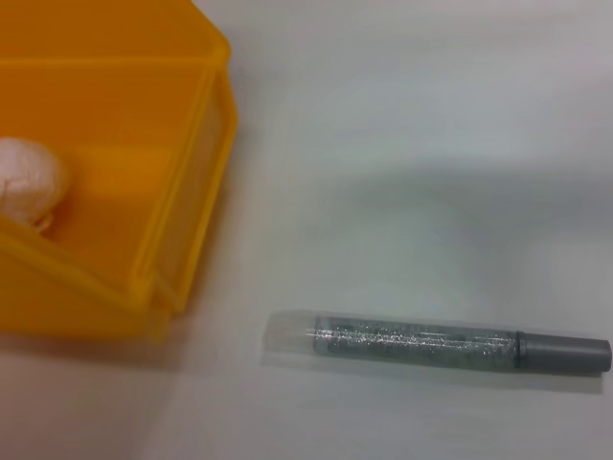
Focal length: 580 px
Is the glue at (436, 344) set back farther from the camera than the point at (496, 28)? no
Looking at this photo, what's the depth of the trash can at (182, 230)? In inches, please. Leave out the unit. 9.3
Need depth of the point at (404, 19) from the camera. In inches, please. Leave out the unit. 14.3
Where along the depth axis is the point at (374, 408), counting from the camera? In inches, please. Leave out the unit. 9.2
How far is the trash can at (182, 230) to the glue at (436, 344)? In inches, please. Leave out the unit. 4.5
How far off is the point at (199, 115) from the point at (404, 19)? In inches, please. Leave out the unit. 6.9
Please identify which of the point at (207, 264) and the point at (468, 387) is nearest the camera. point at (468, 387)
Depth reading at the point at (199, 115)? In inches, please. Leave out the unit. 10.0
